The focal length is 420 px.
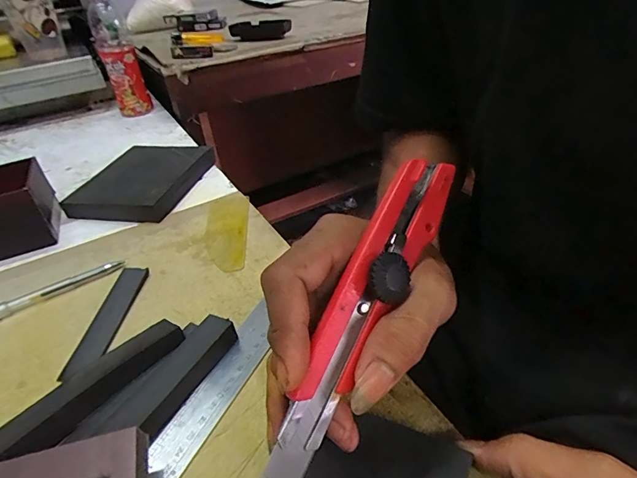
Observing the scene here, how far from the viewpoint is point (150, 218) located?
0.436 metres

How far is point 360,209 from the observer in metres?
1.635

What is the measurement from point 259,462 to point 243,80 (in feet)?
2.032

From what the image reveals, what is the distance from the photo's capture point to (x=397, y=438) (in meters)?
0.200

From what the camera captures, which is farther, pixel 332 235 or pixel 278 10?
pixel 278 10

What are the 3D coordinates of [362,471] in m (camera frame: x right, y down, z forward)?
(0.020, 0.106, 0.192)

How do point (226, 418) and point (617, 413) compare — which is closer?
point (226, 418)

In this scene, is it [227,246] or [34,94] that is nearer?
[227,246]

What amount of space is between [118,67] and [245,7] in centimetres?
61.8

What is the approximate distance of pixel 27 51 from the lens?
31.90 inches

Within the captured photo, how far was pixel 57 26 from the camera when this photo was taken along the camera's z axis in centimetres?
74.4

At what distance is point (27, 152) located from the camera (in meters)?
0.711

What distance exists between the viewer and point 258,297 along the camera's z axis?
12.87 inches

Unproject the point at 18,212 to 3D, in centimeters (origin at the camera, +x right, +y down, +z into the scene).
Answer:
(-29.2, -2.6, 40.7)

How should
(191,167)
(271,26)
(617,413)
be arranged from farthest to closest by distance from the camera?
1. (271,26)
2. (191,167)
3. (617,413)

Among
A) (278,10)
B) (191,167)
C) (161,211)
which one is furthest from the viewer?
(278,10)

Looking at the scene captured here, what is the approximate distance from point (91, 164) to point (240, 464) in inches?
21.00

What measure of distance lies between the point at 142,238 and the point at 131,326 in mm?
123

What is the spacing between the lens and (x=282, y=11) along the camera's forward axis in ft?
3.584

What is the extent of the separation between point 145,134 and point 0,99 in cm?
34.1

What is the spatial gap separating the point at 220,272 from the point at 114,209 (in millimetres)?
166

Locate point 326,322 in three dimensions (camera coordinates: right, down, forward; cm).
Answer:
(0.3, 3.4, 17.1)

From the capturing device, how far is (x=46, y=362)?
29.5 centimetres
